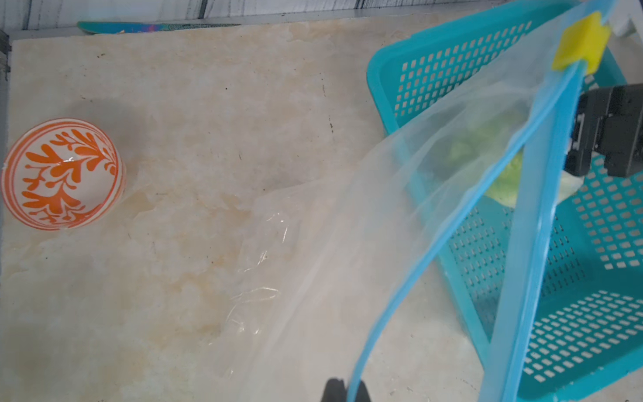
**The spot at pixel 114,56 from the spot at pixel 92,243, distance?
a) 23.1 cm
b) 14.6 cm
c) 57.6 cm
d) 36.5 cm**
a)

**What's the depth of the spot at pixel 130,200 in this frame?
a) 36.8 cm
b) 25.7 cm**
a)

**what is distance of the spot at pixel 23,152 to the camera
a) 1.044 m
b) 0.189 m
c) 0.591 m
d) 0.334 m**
d)

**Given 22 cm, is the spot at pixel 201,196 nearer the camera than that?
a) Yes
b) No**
b)

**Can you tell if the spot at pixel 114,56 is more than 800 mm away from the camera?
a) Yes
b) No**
b)

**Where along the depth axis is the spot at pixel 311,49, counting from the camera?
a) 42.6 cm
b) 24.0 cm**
a)

